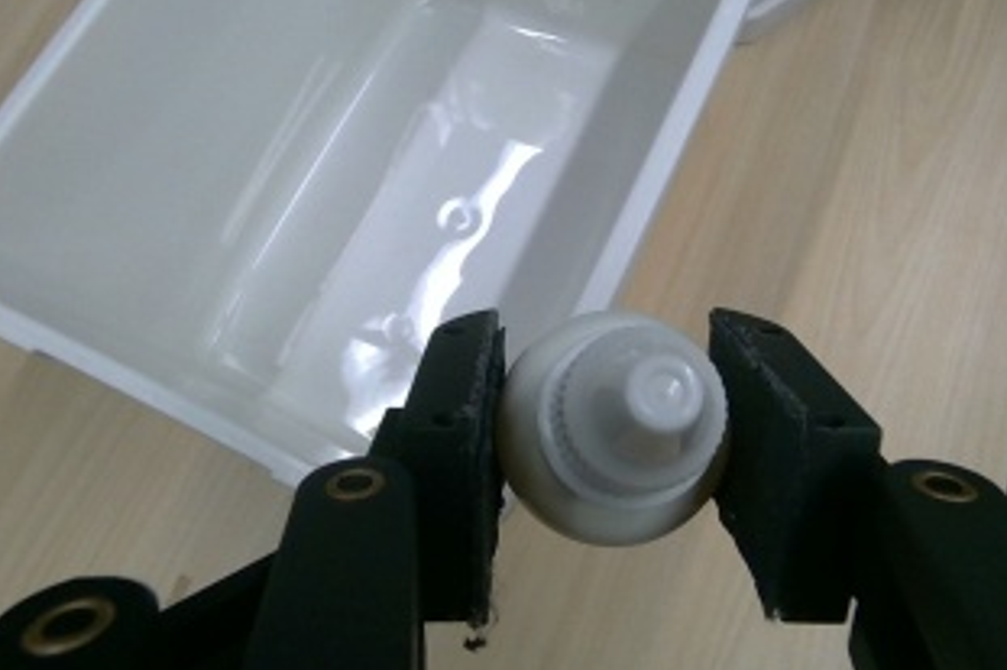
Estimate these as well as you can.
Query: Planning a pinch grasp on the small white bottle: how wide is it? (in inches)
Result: 1.1 inches
